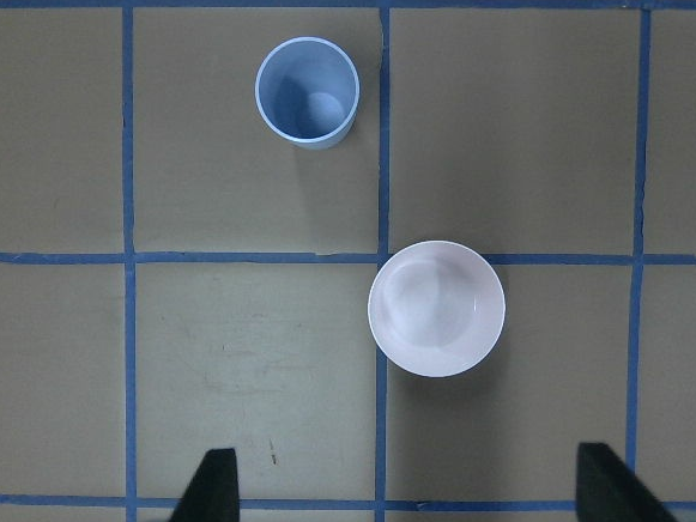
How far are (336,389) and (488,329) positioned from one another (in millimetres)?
155

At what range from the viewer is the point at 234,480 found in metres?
0.144

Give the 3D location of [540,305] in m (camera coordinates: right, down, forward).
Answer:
(0.183, 0.043, 0.524)

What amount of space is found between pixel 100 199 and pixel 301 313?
219mm

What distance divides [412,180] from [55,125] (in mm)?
340

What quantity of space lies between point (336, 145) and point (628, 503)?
0.443 metres

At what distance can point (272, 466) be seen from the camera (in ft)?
1.766

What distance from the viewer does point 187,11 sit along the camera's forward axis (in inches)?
20.50

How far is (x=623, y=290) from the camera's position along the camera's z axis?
20.49 inches

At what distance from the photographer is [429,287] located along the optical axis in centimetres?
52.3

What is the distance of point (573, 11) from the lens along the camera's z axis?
1.674 feet

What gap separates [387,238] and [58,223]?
31.3 cm

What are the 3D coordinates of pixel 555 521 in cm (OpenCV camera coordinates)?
(20.0, 25.2, 53.3)

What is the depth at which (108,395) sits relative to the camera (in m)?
0.539

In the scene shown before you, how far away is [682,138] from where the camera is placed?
51.3cm

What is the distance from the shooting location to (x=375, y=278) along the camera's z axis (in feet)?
1.593

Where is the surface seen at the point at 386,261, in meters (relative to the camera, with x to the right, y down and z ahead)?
(0.036, 0.001, 0.526)

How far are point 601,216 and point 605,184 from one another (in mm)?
29
